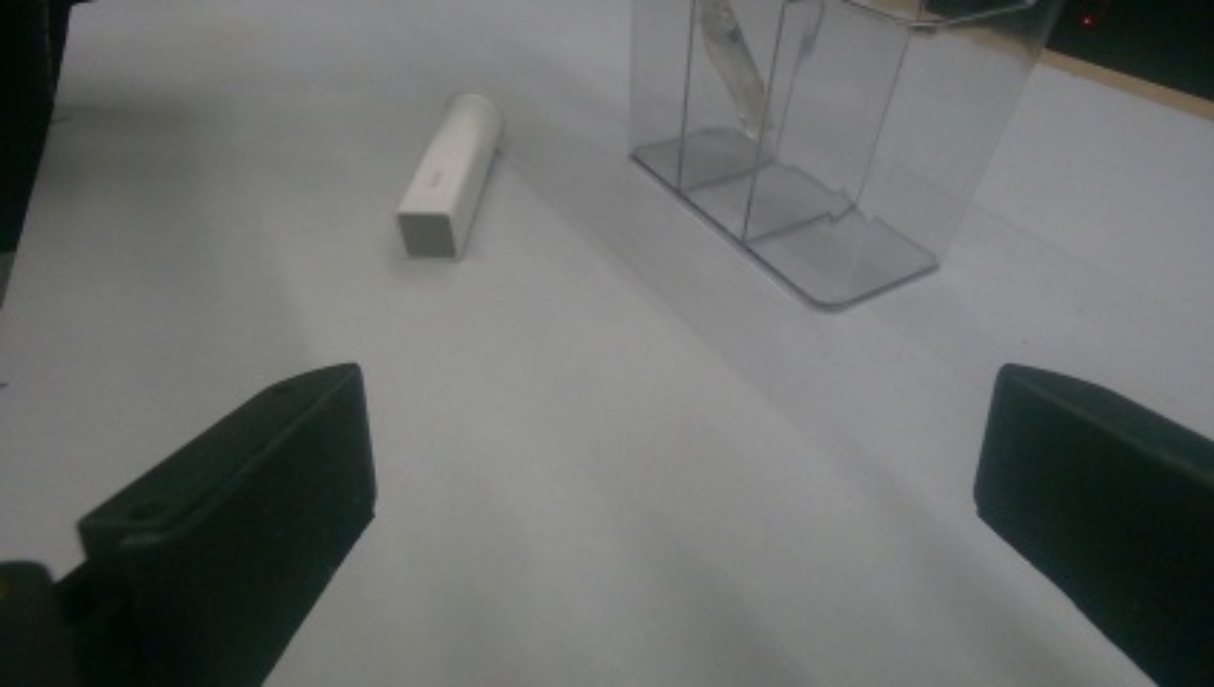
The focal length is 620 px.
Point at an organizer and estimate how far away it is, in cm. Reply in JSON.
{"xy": [823, 107], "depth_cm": 16.8}
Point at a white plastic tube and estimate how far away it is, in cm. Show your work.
Pixel: (439, 201)
Endpoints: (419, 166), (481, 187)
Span in pixels = sqrt((481 - 419)**2 + (187 - 166)**2) = 65 px
Real span ~ 2.3 cm
Distance = focal length * real span / span in pixels = 620 * 2.3 / 65 = 21.9 cm
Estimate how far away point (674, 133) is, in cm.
23.8
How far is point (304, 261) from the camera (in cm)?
21.4
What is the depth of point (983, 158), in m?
0.19
